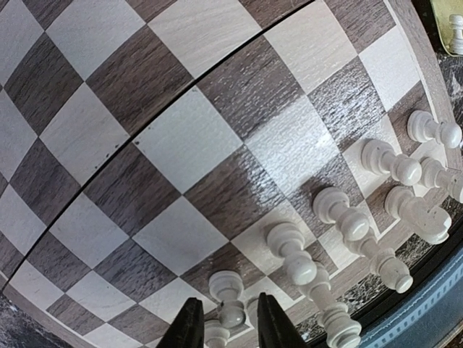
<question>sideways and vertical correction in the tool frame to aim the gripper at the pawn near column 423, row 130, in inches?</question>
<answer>right 3.5; up 2.7</answer>
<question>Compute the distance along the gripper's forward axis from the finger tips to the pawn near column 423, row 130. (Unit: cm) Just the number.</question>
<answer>2.7</answer>
